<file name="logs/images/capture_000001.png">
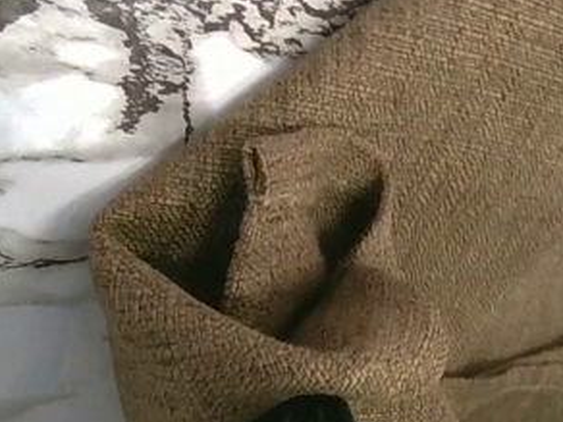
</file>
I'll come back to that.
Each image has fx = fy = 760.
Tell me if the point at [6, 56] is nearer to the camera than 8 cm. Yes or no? No.
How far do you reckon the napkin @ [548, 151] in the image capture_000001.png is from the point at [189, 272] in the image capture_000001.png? Around 9.0 cm.
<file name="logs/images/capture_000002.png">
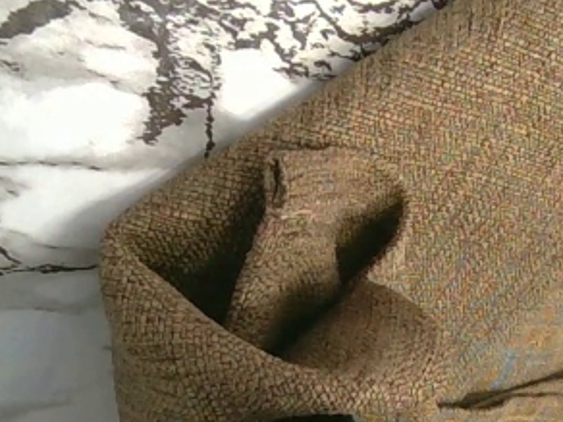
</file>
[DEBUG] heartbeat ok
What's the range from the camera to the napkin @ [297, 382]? Around 11.1 cm.
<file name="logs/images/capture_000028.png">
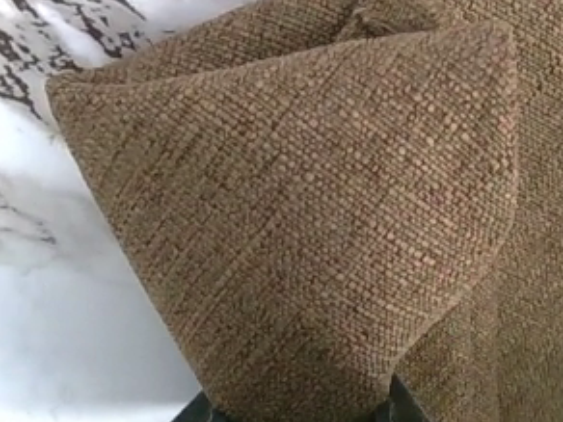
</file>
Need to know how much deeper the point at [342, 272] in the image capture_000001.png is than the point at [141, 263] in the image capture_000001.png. Around 2.5 cm.
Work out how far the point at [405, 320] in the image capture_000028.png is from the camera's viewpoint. Around 11.9 cm.
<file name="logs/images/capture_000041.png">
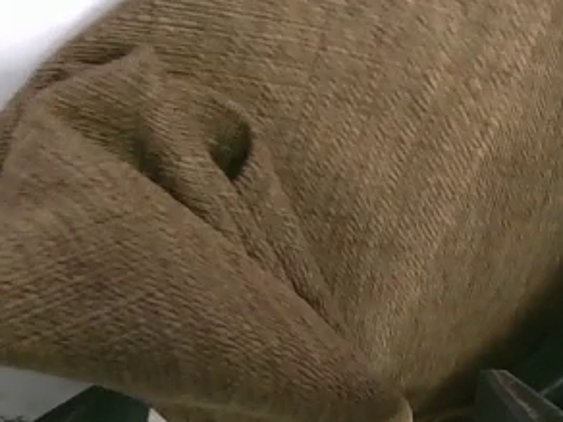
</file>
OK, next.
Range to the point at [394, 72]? Around 14.8 cm.
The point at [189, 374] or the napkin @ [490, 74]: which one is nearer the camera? The point at [189, 374].
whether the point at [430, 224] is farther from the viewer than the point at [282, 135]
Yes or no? Yes.
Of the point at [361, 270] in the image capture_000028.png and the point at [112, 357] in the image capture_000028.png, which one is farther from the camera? The point at [112, 357] in the image capture_000028.png.
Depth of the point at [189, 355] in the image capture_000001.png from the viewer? Around 11.3 cm.
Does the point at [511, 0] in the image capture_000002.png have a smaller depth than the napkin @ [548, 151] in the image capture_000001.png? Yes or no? Yes.
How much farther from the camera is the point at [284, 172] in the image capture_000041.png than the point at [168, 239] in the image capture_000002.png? 3.1 cm.
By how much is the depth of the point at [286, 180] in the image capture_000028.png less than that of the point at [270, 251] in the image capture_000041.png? 2.8 cm.
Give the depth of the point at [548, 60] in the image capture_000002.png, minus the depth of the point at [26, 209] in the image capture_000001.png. 3.4 cm.
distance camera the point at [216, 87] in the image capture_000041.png Around 13.2 cm.
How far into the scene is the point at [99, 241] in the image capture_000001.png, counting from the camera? Around 11.0 cm.
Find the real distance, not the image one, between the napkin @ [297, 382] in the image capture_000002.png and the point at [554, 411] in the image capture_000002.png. Around 15.5 cm.
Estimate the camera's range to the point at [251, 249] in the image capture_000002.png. Around 12.0 cm.
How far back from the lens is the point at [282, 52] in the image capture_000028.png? Around 12.2 cm.
